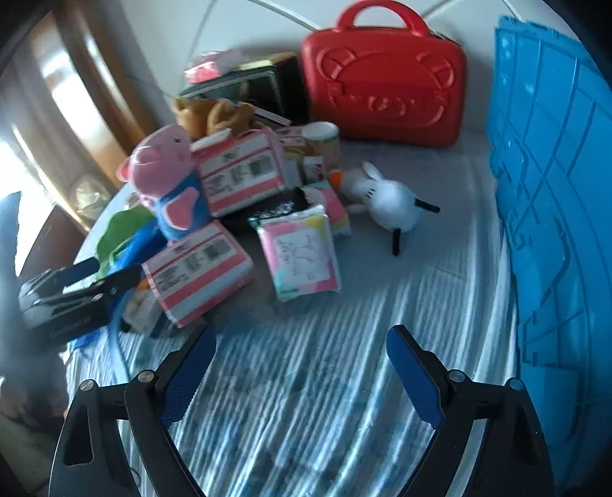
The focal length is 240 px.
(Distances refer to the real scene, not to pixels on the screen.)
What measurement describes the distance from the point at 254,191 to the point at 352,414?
0.902 feet

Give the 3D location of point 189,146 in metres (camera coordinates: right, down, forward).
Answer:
(-0.158, -0.156, 0.273)

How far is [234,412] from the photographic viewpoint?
0.216m

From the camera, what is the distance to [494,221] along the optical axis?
0.264m

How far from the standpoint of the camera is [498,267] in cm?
22.9

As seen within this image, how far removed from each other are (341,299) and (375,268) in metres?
0.056

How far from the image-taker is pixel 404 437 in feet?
0.547

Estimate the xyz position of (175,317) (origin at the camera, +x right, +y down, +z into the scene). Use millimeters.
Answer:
(-145, 67, 234)

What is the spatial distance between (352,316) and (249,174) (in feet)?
0.677

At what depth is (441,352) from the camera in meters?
0.204

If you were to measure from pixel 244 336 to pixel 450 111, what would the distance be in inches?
18.33

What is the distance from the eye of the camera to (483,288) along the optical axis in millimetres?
224

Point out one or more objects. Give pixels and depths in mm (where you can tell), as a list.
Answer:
- striped tablecloth [306,401]: 210 mm
- red case [386,80]: 285 mm
- blue container [555,191]
- white plush [390,199]: 256 mm
- pastel tissue pack [302,252]: 239 mm
- paper cup [321,142]: 290 mm

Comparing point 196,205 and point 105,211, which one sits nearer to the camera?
point 196,205

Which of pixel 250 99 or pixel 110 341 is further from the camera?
pixel 250 99

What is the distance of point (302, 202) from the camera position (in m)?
0.269

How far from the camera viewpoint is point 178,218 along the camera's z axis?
0.268 m

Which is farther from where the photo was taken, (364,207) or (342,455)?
(364,207)
